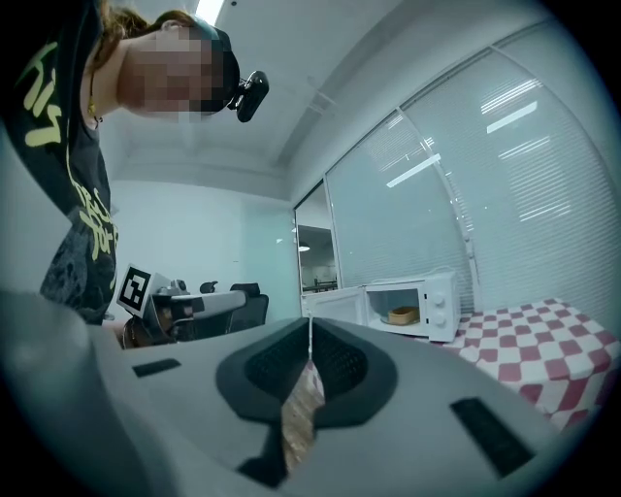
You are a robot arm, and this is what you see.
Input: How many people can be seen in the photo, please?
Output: One person
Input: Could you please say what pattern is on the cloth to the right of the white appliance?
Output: Red and white checks
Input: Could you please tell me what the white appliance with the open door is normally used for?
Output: It is a microwave oven, normally used for heating food.
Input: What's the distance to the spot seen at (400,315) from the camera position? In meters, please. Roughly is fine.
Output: 0.6
